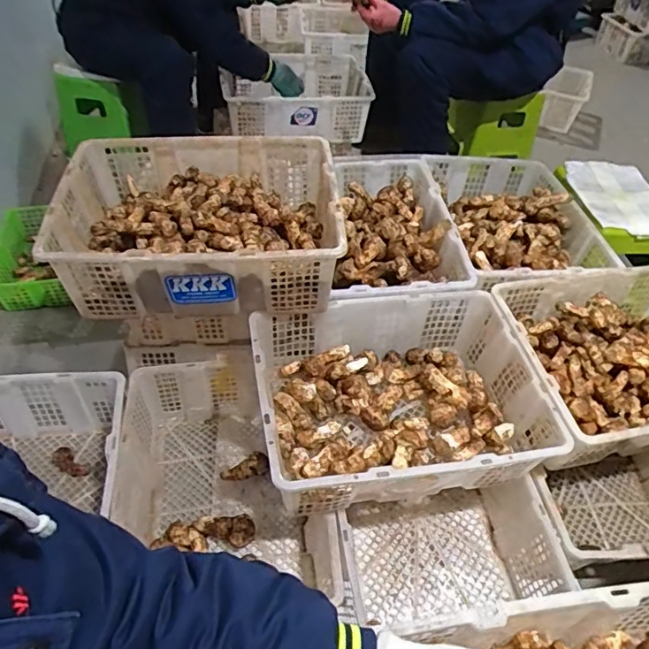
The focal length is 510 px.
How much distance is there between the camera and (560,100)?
2310 mm

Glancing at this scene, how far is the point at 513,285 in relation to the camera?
1.04 metres

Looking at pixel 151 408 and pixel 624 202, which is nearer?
pixel 151 408

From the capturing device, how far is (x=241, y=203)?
0.97 metres

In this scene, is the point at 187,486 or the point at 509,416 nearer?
the point at 509,416

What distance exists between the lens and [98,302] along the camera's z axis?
2.938ft

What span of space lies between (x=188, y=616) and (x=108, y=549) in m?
0.08

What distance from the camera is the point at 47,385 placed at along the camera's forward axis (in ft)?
3.39

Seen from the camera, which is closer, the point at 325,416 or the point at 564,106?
the point at 325,416

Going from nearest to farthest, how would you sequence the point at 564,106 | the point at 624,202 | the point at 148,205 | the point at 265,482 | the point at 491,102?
the point at 148,205, the point at 265,482, the point at 624,202, the point at 491,102, the point at 564,106

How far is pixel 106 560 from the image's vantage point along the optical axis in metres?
0.38

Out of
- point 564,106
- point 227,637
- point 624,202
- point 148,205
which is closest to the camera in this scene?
point 227,637

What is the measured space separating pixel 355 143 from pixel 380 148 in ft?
0.33

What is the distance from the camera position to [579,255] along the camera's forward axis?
122.8cm

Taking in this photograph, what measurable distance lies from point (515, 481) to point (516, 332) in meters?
0.27

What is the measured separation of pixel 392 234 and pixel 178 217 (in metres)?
0.48

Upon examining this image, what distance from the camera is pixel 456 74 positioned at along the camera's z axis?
1.60 metres

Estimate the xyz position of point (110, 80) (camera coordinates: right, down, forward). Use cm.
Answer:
(-71.7, -81.7, 172.0)

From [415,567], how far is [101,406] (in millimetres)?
723

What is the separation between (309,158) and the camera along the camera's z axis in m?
1.10

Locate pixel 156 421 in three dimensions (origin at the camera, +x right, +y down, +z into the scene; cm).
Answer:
(-37.3, 21.5, 114.5)

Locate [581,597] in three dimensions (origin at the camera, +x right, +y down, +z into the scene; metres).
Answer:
(0.296, 0.314, 0.593)

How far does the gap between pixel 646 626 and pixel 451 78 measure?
4.876ft
